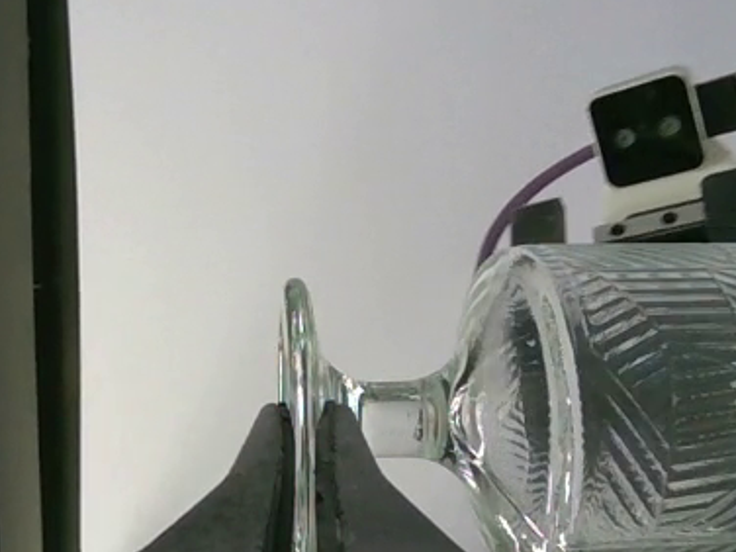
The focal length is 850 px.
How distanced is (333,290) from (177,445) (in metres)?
0.239

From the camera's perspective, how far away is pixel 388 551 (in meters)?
0.082

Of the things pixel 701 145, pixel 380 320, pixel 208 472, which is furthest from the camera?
pixel 208 472

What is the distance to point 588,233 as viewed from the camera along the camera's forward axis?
2.440ft

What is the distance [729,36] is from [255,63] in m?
0.396

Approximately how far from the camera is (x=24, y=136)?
7.711 feet

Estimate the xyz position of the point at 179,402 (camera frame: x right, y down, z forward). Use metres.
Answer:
(-0.194, 0.129, 0.851)

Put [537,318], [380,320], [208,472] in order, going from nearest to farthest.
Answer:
[537,318] → [380,320] → [208,472]

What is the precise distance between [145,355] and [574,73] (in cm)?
48.5

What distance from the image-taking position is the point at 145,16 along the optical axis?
0.779 metres

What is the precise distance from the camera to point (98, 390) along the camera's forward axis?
0.866 metres

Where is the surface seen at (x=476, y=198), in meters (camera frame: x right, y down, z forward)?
(0.094, -0.067, 0.760)

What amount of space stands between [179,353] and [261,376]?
88 millimetres

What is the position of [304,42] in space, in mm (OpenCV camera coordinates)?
(-58, -207, 759)

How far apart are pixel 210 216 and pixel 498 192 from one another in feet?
0.884

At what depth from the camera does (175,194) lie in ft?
2.651

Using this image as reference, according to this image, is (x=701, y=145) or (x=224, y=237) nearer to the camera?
(x=701, y=145)

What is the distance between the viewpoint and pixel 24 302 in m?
2.445

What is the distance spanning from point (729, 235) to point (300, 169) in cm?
51.2

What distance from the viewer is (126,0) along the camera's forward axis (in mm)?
780

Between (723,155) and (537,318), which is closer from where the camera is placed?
(537,318)

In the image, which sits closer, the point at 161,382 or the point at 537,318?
the point at 537,318

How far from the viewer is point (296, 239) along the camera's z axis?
79.6 centimetres
